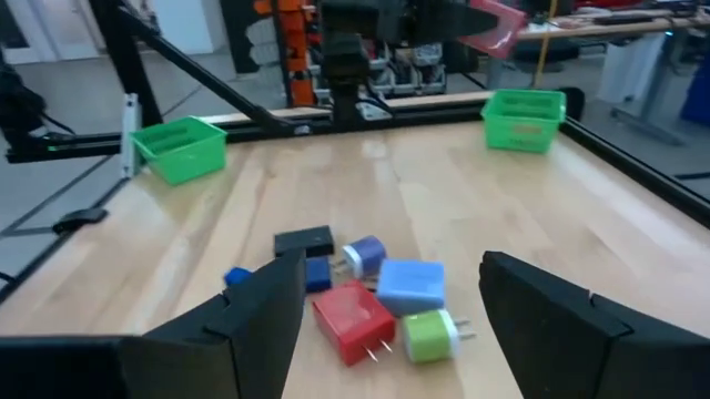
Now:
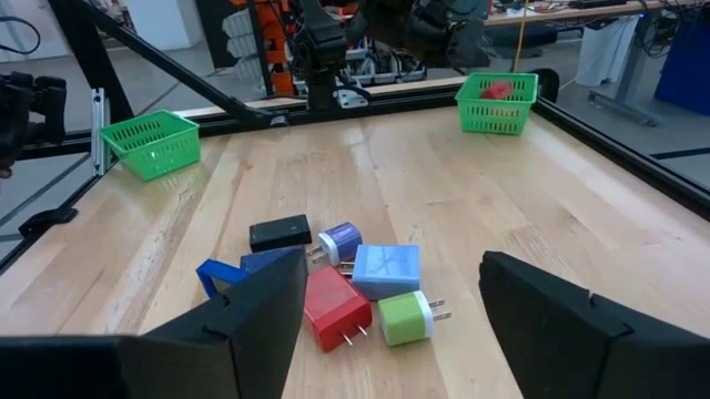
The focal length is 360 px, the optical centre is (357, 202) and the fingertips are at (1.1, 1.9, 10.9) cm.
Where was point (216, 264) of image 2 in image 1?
[242, 272]
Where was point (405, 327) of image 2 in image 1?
[429, 345]
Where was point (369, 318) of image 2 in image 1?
[393, 334]
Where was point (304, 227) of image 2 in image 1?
[328, 239]
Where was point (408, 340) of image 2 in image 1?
[432, 359]
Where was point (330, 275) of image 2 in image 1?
[353, 288]
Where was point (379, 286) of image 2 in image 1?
[404, 302]
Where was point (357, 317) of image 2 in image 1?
[381, 332]
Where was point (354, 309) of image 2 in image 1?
[378, 324]
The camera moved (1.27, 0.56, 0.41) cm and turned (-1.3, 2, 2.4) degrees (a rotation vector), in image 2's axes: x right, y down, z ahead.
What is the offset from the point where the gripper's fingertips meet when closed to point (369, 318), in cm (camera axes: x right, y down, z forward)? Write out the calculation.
In image 1: (393, 334)
Lens distortion: small
Without the rotation = (393, 334) rotated by (1.3, -2, -2.4) degrees = (385, 323)
Shift in x = 385 - 369 = 16 px
Pixels from centre = 385 - 357 = 28 px
Depth = (focal length * move right - pixels from centre * move ahead) / shift = (360 * 1.27 - 28 * 0.41) / 16 = (457.2 - 11.48) / 16 = 445.72 / 16 = 27.9 cm
Right of the camera = (x - centre x) * depth / focal length = (369 - 357) * 27.9 / 360 = 0.9 cm
Down from the camera = (y - centre y) * depth / focal length = (318 - 202) * 27.9 / 360 = 9.0 cm
Offset = (right, down, depth) - fingertips = (0.9, 9.0, 27.9) - (1.1, 1.9, 10.9) = (-0.2, 7.1, 17.0) cm
Between the fingers? no
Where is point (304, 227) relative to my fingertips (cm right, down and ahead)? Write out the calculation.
In image 1: (328, 239)
Lens distortion: small
Without the rotation = (328, 239) rotated by (1.3, -2, -2.4) degrees = (317, 232)
Shift in x = 317 - 304 = 13 px
Pixels from centre = 317 - 357 = -40 px
Depth = (focal length * move right - pixels from centre * move ahead) / shift = (360 * 1.27 - (-40) * 0.41) / 13 = (457.2 - (-16.4)) / 13 = 473.6 / 13 = 36.4 cm
Right of the camera = (x - centre x) * depth / focal length = (304 - 357) * 36.4 / 360 = -5.4 cm
Down from the camera = (y - centre y) * depth / focal length = (227 - 202) * 36.4 / 360 = 2.5 cm
Offset = (right, down, depth) - fingertips = (-5.4, 2.5, 36.4) - (1.1, 1.9, 10.9) = (-6.5, 0.6, 25.5) cm
Between the fingers? no
